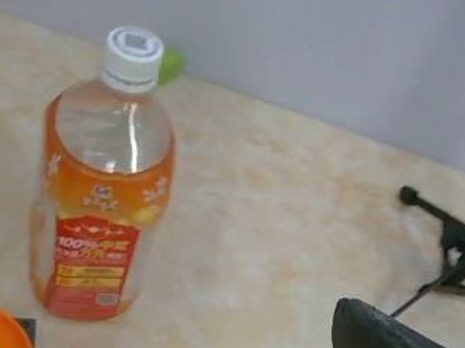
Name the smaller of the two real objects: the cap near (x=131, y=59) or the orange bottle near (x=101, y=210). cap
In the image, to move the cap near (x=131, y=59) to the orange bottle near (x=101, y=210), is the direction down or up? down
